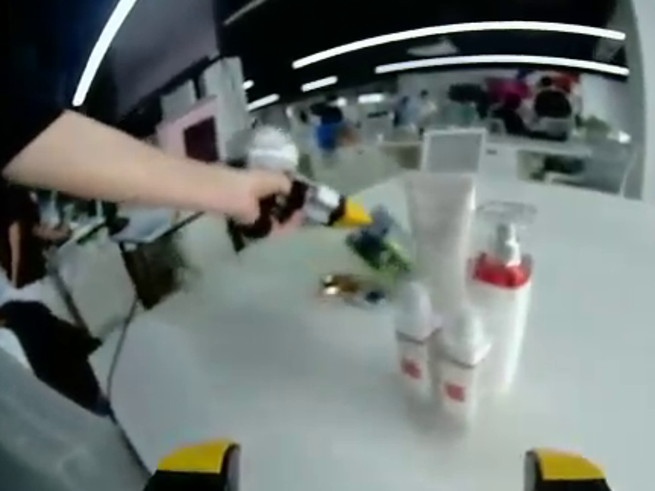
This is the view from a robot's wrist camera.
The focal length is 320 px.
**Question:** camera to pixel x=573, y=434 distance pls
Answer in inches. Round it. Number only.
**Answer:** 7

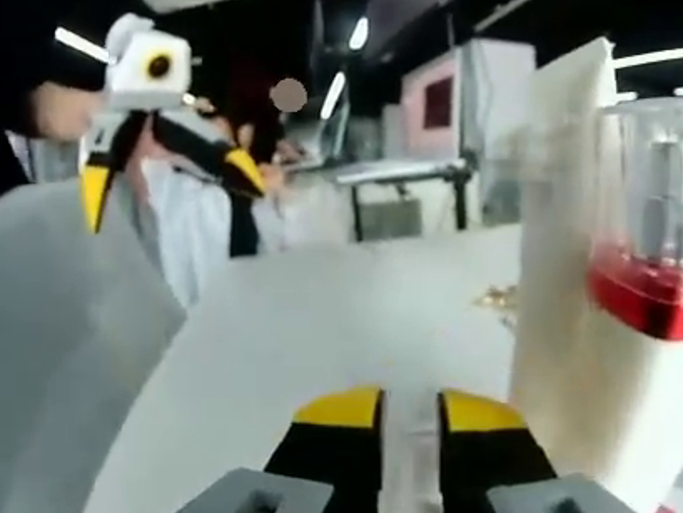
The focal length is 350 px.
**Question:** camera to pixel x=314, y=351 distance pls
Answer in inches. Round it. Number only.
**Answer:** 12

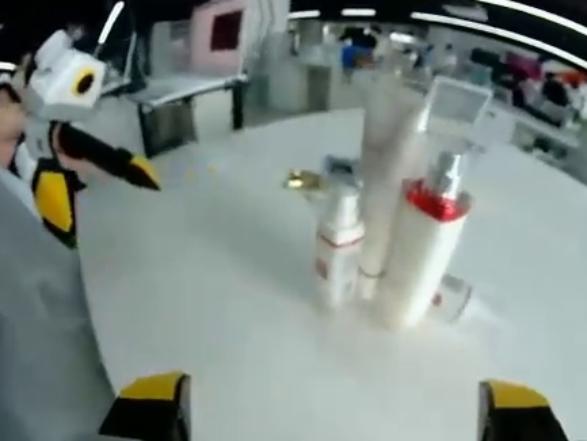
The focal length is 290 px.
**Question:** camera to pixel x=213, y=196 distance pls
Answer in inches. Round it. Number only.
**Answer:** 17

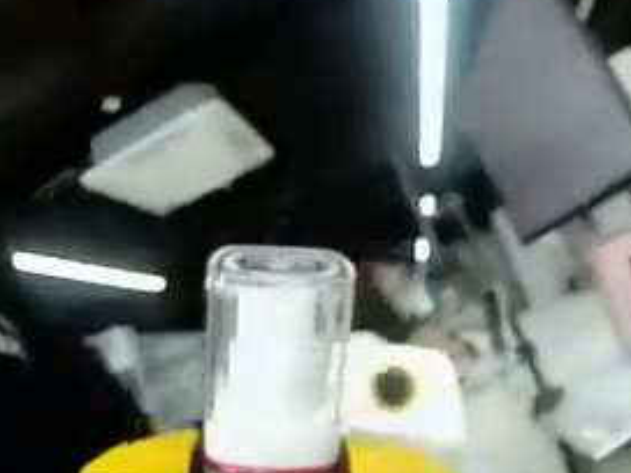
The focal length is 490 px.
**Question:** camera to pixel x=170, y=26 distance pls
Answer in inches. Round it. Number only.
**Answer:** 90

